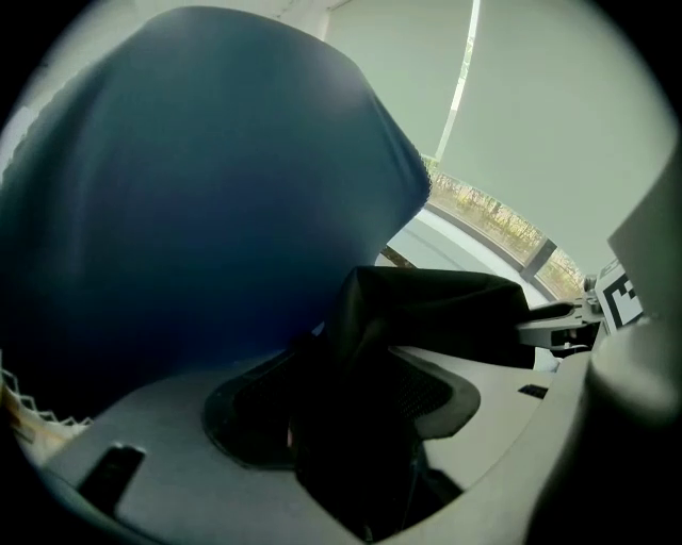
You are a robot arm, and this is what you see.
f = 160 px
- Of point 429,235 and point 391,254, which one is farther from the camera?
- point 391,254
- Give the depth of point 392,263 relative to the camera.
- about 1167 mm
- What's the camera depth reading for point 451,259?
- about 801 mm
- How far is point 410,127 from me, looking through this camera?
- about 847 mm
